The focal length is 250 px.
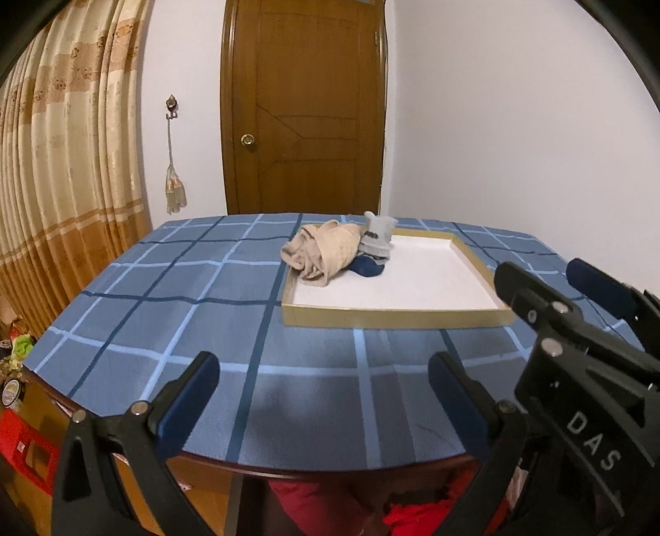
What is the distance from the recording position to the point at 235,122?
990 millimetres

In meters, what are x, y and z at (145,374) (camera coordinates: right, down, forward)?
(-0.183, 0.095, 0.200)

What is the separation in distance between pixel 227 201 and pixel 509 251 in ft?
4.01

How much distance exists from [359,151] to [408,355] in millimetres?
1322

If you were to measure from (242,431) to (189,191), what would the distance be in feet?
4.08

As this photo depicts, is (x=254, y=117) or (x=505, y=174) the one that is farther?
(x=254, y=117)

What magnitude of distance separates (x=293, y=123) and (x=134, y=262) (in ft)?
3.44

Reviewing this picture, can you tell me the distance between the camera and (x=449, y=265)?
16.09 inches

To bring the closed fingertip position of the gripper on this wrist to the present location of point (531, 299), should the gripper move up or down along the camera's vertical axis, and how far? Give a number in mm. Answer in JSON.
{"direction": "up", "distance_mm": 28}

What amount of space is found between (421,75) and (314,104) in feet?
1.94

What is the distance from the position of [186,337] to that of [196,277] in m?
0.14

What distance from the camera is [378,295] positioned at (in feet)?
1.08

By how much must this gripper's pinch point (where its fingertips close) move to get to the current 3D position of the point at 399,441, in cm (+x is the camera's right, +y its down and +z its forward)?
(5.9, 9.0, 3.1)

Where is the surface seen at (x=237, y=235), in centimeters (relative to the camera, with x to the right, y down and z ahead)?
(-17.9, -9.7, 50.1)

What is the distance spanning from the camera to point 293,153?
3.861ft

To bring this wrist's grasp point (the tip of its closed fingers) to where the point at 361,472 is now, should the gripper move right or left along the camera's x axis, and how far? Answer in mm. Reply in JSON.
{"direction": "right", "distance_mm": 27}

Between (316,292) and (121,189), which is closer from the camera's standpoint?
(316,292)

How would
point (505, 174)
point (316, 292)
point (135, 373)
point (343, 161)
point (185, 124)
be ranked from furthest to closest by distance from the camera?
1. point (343, 161)
2. point (185, 124)
3. point (505, 174)
4. point (316, 292)
5. point (135, 373)

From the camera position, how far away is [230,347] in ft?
0.80

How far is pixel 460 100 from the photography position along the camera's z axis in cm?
74.2

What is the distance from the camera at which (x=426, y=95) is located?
920 millimetres

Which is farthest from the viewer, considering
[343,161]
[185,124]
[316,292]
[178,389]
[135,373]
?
[343,161]

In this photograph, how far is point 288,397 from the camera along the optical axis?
0.20 metres

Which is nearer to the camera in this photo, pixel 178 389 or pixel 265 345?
pixel 178 389

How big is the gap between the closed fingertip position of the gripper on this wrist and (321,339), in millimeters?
134

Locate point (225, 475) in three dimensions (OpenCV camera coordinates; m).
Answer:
(-0.078, 0.154, 0.146)

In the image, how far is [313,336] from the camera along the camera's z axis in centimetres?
26.5
